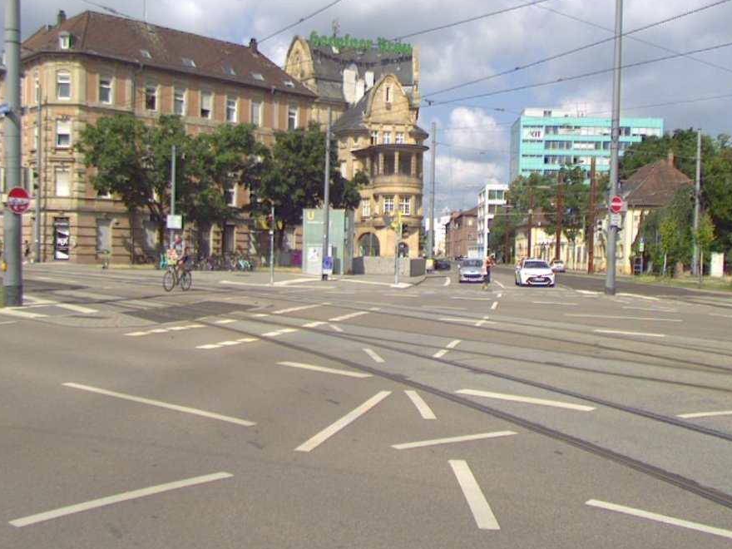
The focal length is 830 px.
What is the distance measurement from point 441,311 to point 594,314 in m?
3.86

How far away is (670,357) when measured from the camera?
1291 cm

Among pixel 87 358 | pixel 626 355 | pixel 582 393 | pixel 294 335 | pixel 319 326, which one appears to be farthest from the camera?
pixel 319 326

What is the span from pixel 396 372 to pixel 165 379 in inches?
117

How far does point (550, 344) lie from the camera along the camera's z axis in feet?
47.4

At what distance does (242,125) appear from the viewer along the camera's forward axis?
199ft

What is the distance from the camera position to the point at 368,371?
34.8 ft

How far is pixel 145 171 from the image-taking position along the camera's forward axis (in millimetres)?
55383

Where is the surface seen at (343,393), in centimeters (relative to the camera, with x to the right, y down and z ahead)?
(-25, 122, 882)

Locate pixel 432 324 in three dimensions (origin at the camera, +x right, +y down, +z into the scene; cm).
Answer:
(143, 104, 1788)

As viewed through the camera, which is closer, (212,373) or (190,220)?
(212,373)

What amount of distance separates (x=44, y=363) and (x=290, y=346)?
407cm

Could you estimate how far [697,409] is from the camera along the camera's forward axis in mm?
8429

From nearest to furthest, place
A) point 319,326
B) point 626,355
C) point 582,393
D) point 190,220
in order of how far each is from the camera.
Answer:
point 582,393
point 626,355
point 319,326
point 190,220

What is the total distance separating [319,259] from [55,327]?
3837 cm

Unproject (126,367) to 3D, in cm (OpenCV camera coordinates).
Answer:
(-299, 111, 1021)

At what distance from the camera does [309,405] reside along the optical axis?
803cm

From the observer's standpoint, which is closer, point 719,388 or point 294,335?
point 719,388

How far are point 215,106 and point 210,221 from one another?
375 inches

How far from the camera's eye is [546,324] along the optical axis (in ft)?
60.3

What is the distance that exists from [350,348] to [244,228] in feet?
199

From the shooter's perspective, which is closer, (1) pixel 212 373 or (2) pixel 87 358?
(1) pixel 212 373

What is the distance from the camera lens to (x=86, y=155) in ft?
186
